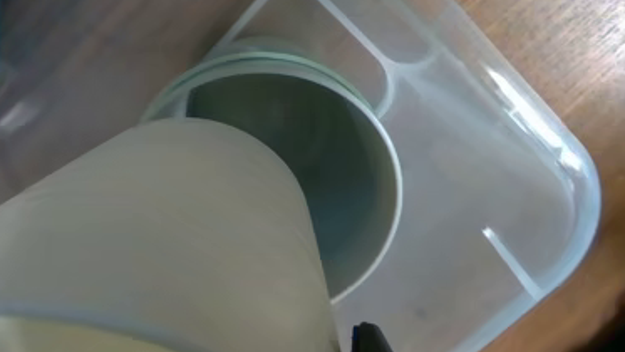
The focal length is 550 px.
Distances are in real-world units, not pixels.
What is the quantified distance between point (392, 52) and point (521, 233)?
12.6cm

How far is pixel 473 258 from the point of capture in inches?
11.61

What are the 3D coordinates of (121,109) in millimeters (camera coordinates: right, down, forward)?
(-84, -29, 245)

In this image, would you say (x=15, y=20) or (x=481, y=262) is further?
(x=481, y=262)

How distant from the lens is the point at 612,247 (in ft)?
0.984

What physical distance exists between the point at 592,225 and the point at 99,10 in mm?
269

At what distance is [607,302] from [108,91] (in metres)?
0.299

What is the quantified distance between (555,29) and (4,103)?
249 millimetres

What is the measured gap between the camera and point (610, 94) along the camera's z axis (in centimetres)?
26.1

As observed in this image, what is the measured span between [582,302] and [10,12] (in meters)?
0.328

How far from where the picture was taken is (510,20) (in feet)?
0.796

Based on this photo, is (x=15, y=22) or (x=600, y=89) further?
(x=600, y=89)

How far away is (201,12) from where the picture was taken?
0.232 metres

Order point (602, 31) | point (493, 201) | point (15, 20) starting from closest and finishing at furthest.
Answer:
point (15, 20) < point (602, 31) < point (493, 201)

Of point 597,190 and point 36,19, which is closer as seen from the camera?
point 36,19

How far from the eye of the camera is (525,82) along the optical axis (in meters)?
0.255

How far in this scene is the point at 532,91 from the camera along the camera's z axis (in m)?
0.258

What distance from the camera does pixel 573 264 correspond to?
30.2cm

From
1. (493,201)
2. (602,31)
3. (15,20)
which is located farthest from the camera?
(493,201)

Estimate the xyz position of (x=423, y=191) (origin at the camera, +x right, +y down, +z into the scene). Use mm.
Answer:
(57, 8, 275)

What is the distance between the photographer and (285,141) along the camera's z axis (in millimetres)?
248

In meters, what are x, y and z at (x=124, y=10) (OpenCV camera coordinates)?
(-0.078, -0.069, 0.229)

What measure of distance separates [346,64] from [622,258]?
201 mm
